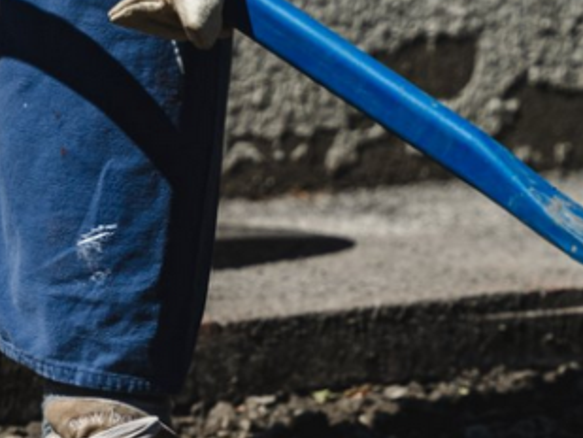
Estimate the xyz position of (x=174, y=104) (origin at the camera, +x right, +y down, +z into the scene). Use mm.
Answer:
(-104, -102, 1743)

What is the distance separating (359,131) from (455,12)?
30cm

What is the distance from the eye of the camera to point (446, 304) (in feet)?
8.96

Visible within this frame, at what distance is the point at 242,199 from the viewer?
12.3 feet

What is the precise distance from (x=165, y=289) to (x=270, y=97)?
198 centimetres

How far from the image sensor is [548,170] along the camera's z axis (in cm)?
390

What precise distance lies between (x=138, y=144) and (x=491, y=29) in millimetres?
2163

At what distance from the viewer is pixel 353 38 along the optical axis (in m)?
3.72

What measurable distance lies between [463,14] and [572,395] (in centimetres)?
133

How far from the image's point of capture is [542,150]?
3.89 metres

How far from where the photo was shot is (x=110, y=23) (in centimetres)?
174

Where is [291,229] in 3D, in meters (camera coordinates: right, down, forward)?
(0.00, 0.02, 3.43)

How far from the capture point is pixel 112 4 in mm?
1744

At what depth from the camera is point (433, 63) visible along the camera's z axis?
3795 millimetres

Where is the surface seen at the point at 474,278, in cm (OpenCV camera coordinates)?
(27, 9, 288)

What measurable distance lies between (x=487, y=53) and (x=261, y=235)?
74 cm

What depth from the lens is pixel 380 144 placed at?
3.80 m

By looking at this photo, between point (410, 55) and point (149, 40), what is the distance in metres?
2.09
